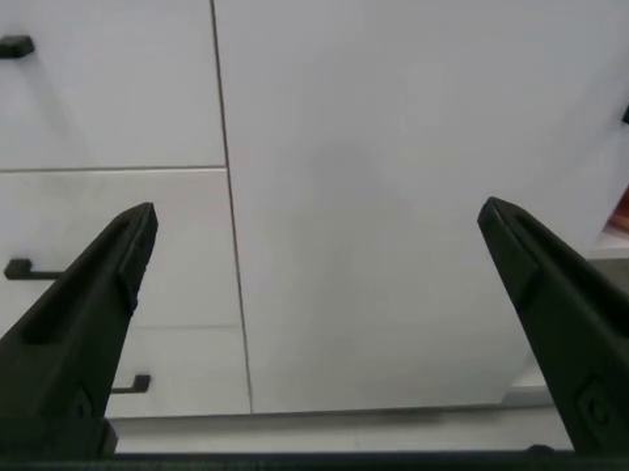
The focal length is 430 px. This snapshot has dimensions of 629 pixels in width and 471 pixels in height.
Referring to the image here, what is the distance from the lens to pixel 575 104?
1.233 ft

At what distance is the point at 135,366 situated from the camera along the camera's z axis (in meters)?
0.543

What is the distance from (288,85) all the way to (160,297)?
0.897 ft

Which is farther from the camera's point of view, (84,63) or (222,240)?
(222,240)

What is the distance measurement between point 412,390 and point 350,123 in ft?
1.405

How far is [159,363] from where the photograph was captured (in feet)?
1.773

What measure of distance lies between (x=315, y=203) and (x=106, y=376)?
33.0cm

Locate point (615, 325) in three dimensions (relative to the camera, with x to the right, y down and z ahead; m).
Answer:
(0.060, 0.018, 0.088)

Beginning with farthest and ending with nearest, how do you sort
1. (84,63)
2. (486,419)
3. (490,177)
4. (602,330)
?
(486,419)
(490,177)
(84,63)
(602,330)

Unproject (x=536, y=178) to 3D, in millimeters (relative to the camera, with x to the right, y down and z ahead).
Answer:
(212, -54, 420)

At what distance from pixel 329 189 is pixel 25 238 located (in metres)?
0.305

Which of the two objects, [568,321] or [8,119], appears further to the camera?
[8,119]

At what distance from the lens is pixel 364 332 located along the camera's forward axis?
537 mm

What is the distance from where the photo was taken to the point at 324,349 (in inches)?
21.63

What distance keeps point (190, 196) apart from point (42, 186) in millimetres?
134

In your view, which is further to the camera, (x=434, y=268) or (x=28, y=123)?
(x=434, y=268)

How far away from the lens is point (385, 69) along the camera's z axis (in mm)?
341

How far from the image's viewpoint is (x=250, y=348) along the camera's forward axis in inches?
21.03

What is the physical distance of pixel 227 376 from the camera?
22.27 inches

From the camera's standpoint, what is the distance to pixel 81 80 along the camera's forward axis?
0.325 meters

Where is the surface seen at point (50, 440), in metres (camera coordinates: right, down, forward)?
(-0.038, 0.030, 0.059)

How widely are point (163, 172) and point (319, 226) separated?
0.513ft

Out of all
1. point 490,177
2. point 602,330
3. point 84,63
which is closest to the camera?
point 602,330
